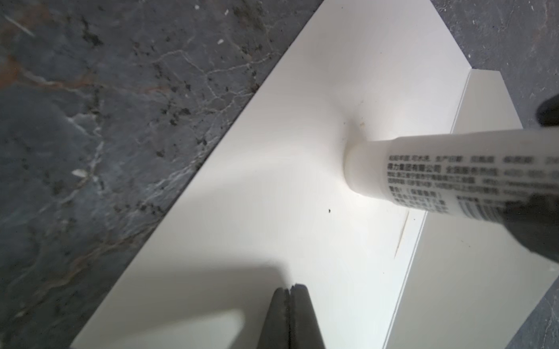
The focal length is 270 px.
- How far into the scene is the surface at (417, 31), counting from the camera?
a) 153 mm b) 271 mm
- a)
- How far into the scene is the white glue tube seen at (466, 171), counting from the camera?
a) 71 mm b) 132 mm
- a)
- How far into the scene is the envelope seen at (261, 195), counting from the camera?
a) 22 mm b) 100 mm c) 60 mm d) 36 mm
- b)
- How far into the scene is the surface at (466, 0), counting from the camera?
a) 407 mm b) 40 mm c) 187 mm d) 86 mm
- c)
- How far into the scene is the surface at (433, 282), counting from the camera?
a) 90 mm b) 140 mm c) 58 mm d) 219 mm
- b)
